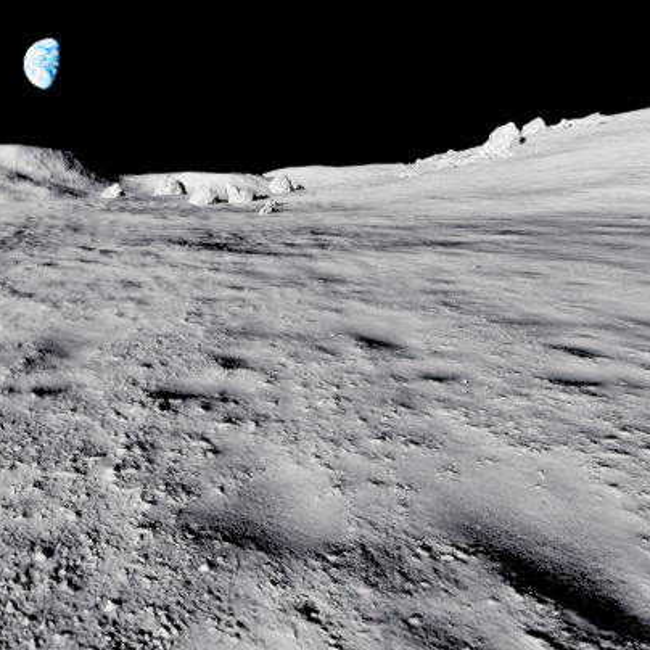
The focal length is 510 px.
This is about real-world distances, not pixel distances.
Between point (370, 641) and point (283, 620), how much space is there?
42 centimetres

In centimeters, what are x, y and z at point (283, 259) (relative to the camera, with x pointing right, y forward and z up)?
(-111, 1329, 174)

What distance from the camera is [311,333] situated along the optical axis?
7157 millimetres

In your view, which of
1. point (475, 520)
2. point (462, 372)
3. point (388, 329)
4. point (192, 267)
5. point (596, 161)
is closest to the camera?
point (475, 520)

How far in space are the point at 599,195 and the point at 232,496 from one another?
102 feet

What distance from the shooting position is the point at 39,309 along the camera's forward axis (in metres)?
8.32

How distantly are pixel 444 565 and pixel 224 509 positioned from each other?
1368 mm

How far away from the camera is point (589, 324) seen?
7.72 m

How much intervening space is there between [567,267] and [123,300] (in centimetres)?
931

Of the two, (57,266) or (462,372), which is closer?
(462,372)

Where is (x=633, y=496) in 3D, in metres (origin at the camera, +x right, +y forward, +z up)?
(2.01, 3.84, -1.10)

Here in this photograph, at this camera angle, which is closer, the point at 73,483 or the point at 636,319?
the point at 73,483

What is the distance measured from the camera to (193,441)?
14.1 ft

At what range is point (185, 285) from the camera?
402 inches

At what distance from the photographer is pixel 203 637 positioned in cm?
256

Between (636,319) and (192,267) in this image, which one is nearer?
(636,319)

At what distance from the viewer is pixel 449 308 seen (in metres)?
8.54

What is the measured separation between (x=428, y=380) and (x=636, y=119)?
54929 mm

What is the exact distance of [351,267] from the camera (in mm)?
12077

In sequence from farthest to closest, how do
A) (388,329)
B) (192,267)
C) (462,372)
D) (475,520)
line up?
(192,267), (388,329), (462,372), (475,520)

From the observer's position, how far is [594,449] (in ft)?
14.5

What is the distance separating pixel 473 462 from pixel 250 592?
6.66ft

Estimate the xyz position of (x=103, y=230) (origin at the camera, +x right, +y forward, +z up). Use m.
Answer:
(-10.62, 23.26, 4.51)
